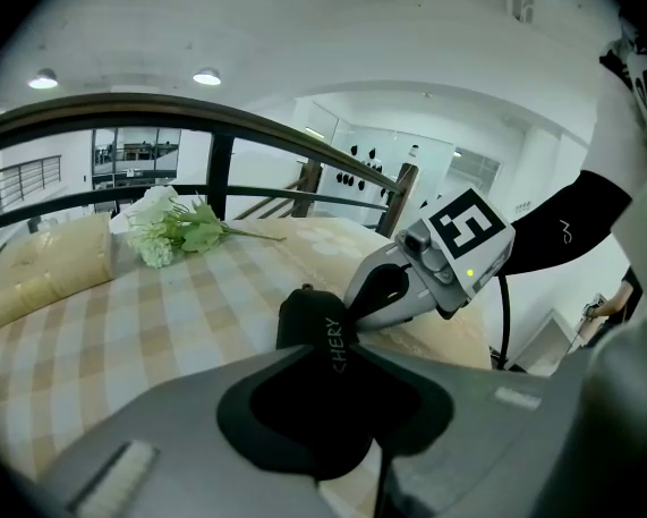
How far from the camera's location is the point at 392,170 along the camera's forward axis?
10.728 feet

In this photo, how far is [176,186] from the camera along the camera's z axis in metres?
0.355

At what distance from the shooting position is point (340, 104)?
303.5 cm

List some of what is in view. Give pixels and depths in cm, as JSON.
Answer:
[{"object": "case", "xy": [305, 319], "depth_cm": 12.5}]

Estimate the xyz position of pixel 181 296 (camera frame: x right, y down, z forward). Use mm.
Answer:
(-166, 43, 165)

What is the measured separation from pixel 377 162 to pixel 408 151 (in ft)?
2.338

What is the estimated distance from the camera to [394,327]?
8.69 inches

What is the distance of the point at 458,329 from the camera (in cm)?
24.6

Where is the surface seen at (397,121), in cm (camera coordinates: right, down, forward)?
(154.6, -292.6, 286.9)

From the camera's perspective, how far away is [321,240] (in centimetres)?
43.2

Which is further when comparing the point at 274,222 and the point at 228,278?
the point at 274,222

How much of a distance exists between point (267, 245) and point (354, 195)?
390.6 cm

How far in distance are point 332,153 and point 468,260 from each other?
0.713 meters

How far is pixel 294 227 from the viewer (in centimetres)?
46.2

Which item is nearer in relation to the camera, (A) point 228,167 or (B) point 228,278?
(B) point 228,278

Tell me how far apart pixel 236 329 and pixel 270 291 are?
2.82 inches

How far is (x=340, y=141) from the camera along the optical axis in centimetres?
375.2
